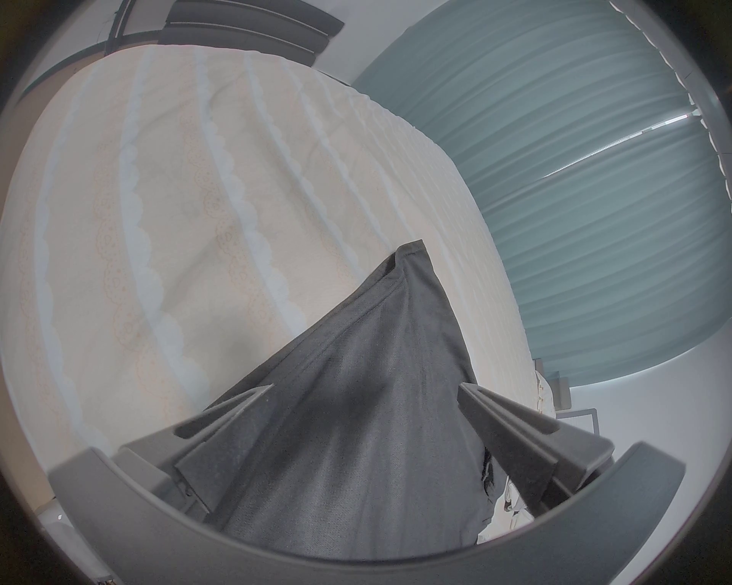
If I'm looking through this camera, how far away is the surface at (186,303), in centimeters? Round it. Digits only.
9
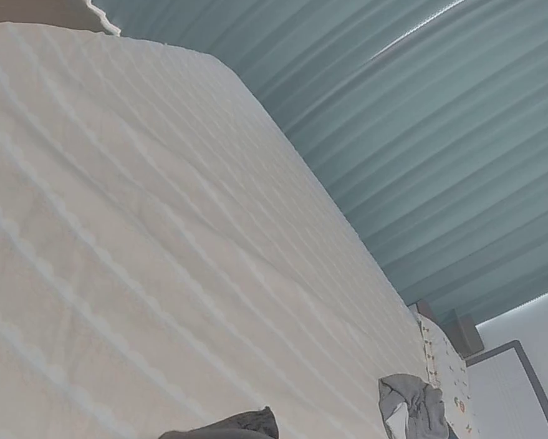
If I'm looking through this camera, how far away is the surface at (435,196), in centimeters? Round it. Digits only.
165
